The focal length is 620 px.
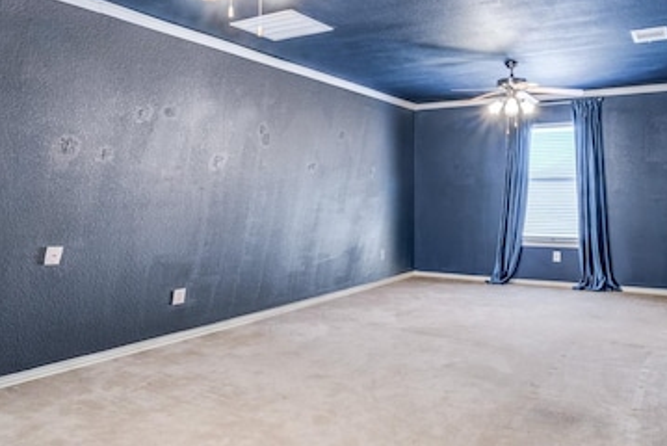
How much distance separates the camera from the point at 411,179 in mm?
8689

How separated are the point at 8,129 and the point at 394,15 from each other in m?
2.71

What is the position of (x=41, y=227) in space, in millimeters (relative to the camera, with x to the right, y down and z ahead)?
(-1804, 29, 3690)

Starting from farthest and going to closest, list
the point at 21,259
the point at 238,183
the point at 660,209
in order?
the point at 660,209
the point at 238,183
the point at 21,259

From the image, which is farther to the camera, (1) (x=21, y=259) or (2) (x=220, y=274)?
(2) (x=220, y=274)

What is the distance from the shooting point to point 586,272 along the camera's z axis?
25.1ft

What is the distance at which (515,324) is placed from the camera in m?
5.51

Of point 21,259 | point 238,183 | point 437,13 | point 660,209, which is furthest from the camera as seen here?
point 660,209

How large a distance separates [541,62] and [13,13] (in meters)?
4.58

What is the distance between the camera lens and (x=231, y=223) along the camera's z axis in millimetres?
5231

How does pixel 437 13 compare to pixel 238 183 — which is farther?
pixel 238 183

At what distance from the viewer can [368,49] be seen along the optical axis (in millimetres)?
5489

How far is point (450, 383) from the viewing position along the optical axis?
3723 millimetres

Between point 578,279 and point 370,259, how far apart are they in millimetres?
2556

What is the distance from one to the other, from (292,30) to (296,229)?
2032 mm

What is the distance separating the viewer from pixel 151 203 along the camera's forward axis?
4433 millimetres

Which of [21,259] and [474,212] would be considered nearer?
[21,259]

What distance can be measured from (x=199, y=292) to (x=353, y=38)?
244 centimetres

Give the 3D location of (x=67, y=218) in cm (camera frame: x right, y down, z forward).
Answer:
(-171, -3, 385)

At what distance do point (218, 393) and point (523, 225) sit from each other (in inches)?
221

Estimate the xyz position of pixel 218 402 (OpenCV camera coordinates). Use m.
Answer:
(-0.63, 0.97, 3.30)

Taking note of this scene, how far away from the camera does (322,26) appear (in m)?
4.76

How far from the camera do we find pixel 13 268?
3540mm
